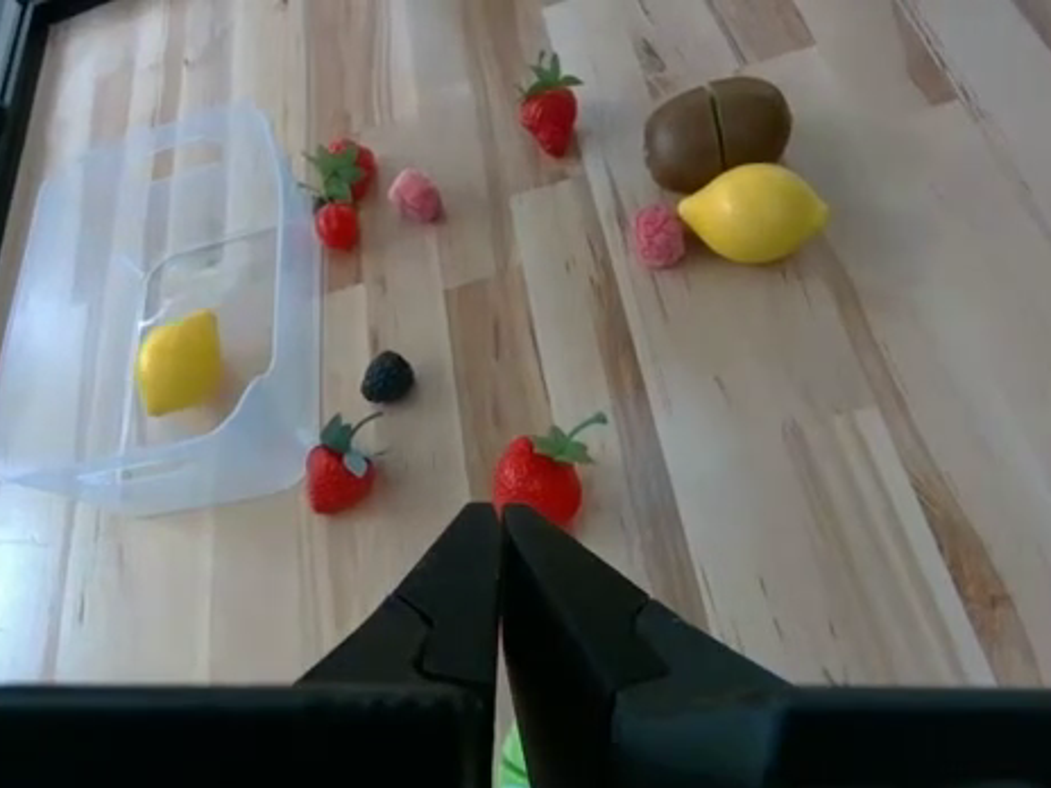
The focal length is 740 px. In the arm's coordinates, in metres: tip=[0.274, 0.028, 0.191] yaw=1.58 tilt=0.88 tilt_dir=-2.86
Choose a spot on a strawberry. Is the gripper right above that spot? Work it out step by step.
Strawberry: pixel (338, 465)
Where the gripper would land: (634, 695)
Offset right in the picture ≈ -0.118 m
Offset up in the picture ≈ 0.102 m
Picture right, in the arm's axes = (cos(yaw), sin(yaw)) = (cos(1.58), sin(1.58)) = (-0.009, 1.000)
Picture up, in the arm's axes = (-sin(yaw), cos(yaw)) = (-1.000, -0.009)
Move = offset right * picture right + offset up * picture up = -0.118 * (-0.009, 1.000) + 0.102 * (-1.000, -0.009) = (-0.101, -0.119) m
Target = tip + move = (0.274, 0.028) + (-0.101, -0.119) = (0.173, -0.091) m
Length of the move = sqrt((-0.101)^2 + (-0.119)^2) = 0.156 m
Lined up (within 0.02 m)? 0.156 >= 0.02, so no
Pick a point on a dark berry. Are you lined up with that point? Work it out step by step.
Dark berry: pixel (388, 381)
Where the gripper would land: (634, 695)
Offset right in the picture ≈ -0.096 m
Offset up in the picture ≈ 0.143 m
Picture right, in the arm's axes = (cos(yaw), sin(yaw)) = (cos(1.58), sin(1.58)) = (-0.009, 1.000)
Picture up, in the arm's axes = (-sin(yaw), cos(yaw)) = (-1.000, -0.009)
Move = offset right * picture right + offset up * picture up = -0.096 * (-0.009, 1.000) + 0.143 * (-1.000, -0.009) = (-0.142, -0.097) m
Target = tip + move = (0.274, 0.028) + (-0.142, -0.097) = (0.132, -0.069) m
Length of the move = sqrt((-0.142)^2 + (-0.097)^2) = 0.172 m
Lined up (within 0.02 m)? 0.172 >= 0.02, so no
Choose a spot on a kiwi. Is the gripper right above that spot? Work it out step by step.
Kiwi: pixel (721, 125)
Where the gripper would land: (634, 695)
Offset right in the picture ≈ 0.071 m
Offset up in the picture ≈ 0.232 m
Picture right, in the arm's axes = (cos(yaw), sin(yaw)) = (cos(1.58), sin(1.58)) = (-0.009, 1.000)
Picture up, in the arm's axes = (-sin(yaw), cos(yaw)) = (-1.000, -0.009)
Move = offset right * picture right + offset up * picture up = 0.071 * (-0.009, 1.000) + 0.232 * (-1.000, -0.009) = (-0.233, 0.069) m
Target = tip + move = (0.274, 0.028) + (-0.233, 0.069) = (0.041, 0.097) m
Length of the move = sqrt((-0.233)^2 + 0.069^2) = 0.243 m
Lined up (within 0.02 m)? 0.243 >= 0.02, so no
